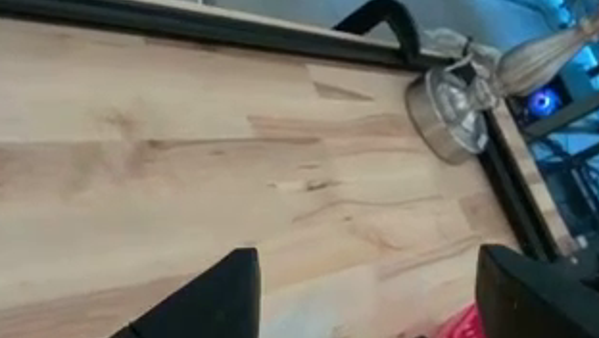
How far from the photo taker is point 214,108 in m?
0.529

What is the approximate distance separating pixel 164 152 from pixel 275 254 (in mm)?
121

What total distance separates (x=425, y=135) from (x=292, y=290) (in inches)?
13.45

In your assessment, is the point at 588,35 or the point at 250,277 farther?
the point at 588,35

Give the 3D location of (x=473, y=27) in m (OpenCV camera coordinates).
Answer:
(1.020, -0.828, 3.623)

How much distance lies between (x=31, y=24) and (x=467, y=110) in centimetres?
52.7

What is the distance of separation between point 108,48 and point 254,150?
0.146 metres

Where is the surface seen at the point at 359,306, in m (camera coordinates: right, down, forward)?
(0.053, 0.121, 0.547)

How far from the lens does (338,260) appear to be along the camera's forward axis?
555 millimetres

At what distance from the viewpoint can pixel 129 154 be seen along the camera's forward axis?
446 millimetres

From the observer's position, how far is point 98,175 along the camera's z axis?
0.421 meters

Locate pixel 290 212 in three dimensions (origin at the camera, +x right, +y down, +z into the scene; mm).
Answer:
(-7, 37, 539)

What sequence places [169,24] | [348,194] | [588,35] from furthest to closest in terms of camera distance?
[588,35] → [348,194] → [169,24]

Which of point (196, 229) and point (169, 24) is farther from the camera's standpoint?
point (169, 24)

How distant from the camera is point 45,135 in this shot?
1.332 ft

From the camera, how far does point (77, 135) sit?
424mm

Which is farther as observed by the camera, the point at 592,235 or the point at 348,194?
the point at 592,235

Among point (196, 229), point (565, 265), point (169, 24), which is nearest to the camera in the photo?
point (196, 229)

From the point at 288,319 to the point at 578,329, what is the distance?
424 millimetres

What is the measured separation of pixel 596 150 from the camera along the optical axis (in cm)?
285.0

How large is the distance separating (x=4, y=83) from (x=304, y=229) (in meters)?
0.263

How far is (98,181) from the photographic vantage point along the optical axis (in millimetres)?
418

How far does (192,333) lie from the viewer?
0.073m
